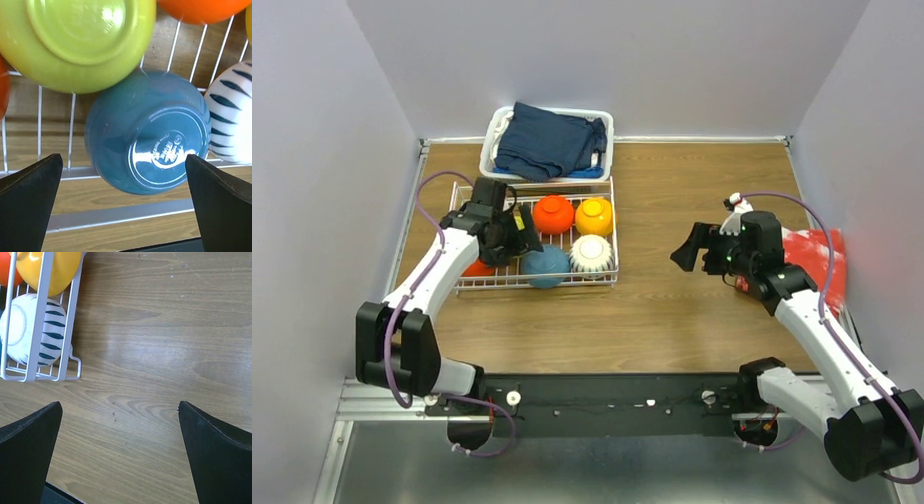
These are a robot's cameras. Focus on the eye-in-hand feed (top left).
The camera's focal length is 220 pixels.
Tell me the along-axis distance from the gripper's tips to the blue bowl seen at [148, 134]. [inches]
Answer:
about 0.7 in
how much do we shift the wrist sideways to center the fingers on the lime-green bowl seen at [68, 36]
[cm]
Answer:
left 2.4 cm
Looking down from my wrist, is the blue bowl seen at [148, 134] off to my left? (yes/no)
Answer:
no
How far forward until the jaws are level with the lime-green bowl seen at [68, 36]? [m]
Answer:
about 0.021 m
